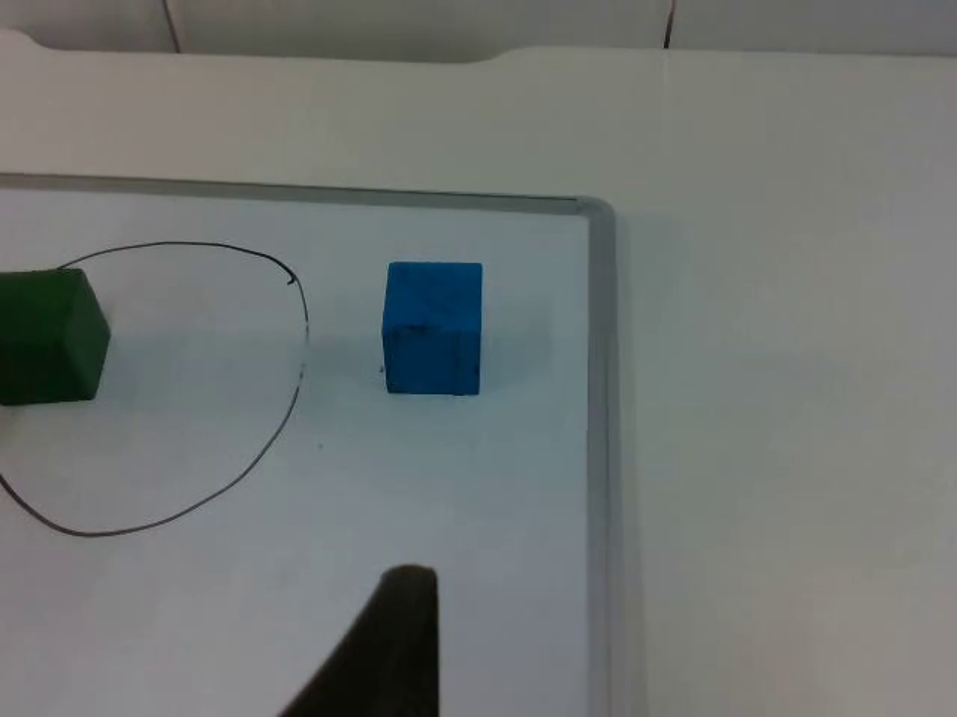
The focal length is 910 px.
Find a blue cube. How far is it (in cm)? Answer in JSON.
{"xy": [434, 327], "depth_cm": 43.8}
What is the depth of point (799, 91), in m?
0.668
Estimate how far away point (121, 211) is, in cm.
57.8
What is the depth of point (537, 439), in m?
0.456
